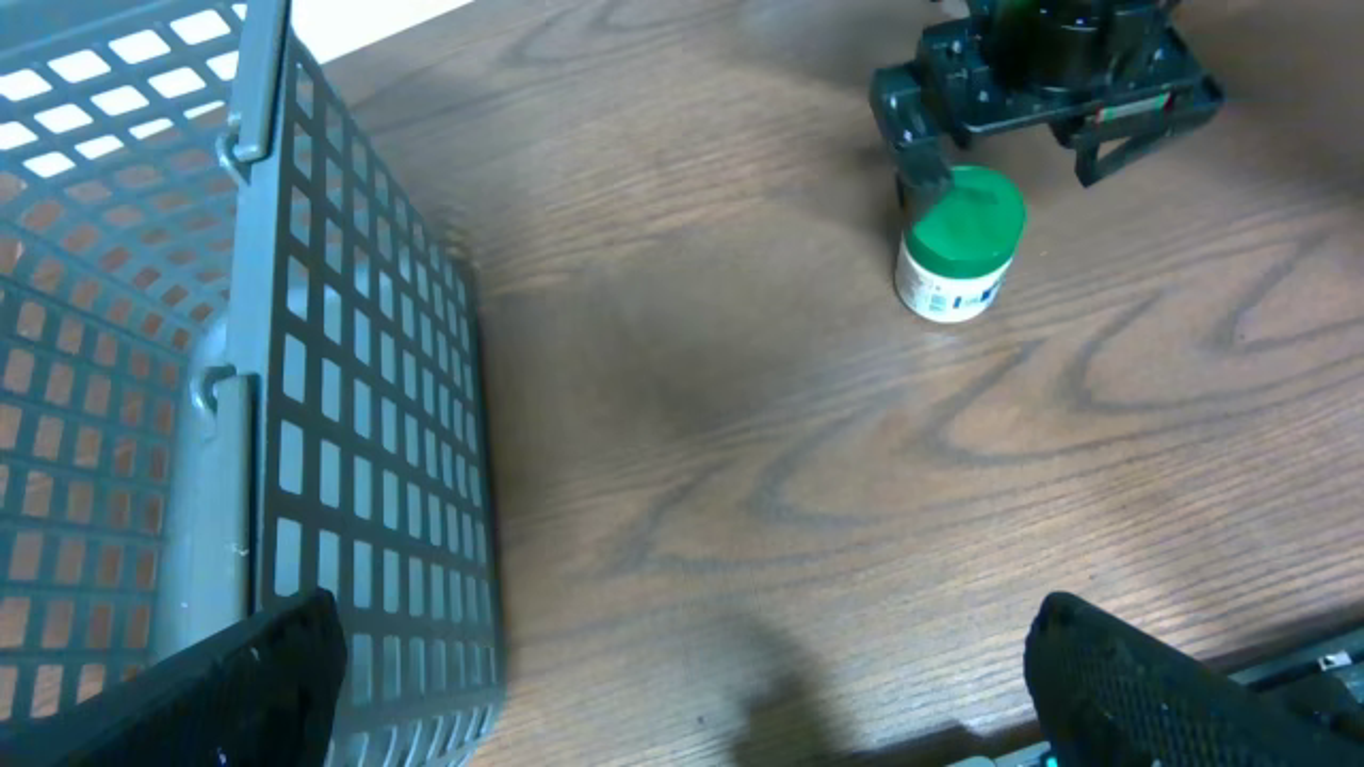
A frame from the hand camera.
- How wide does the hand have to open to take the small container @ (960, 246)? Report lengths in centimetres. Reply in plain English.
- To grasp the small container @ (960, 246), the gripper must open about 5.9 cm.
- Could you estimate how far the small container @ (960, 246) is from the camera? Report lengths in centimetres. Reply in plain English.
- The small container @ (960, 246) has a depth from the camera of 38.2 cm.
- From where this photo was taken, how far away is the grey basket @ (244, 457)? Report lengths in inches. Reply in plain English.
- Seen from the camera, the grey basket @ (244, 457) lies at a depth of 7.8 in.
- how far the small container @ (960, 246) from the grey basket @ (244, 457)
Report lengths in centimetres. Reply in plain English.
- The Euclidean distance from the small container @ (960, 246) to the grey basket @ (244, 457) measures 34.8 cm.
